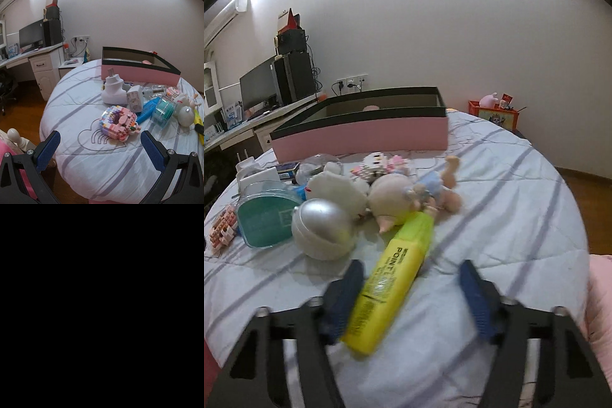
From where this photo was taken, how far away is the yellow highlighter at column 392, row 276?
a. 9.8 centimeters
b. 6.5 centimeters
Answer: a.
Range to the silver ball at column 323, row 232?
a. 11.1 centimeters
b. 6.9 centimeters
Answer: a.
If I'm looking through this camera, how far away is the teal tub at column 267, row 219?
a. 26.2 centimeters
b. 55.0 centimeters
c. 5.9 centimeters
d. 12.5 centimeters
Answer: d.
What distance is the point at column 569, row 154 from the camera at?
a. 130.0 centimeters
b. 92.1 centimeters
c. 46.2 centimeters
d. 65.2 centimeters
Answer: a.
